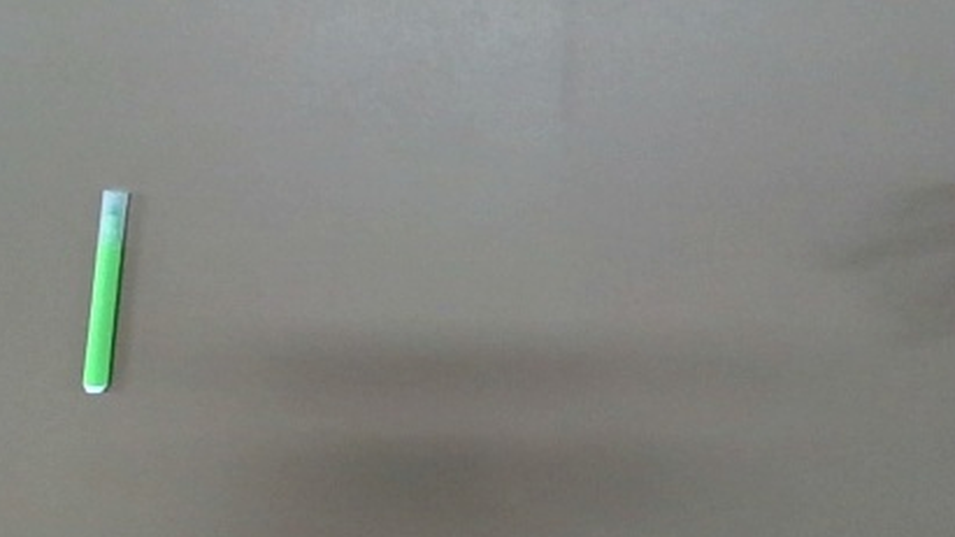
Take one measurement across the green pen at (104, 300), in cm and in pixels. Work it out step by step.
Physical span ~ 13.3 cm
Edge pixels: (95, 392), (117, 189)
Apparent span = sqrt((117 - 95)**2 + (392 - 189)**2) = 204 px
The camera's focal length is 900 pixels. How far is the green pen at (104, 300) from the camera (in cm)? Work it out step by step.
Depth = focal length * physical span / apparent span = 900 * 13.3 / 204 = 58.7 cm
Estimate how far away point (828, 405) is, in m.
0.56
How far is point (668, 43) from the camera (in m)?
0.54
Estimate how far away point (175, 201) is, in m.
0.57
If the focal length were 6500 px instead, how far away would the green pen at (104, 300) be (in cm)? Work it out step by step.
Depth = focal length * physical span / apparent span = 6500 * 13.3 / 204 = 423.8 cm
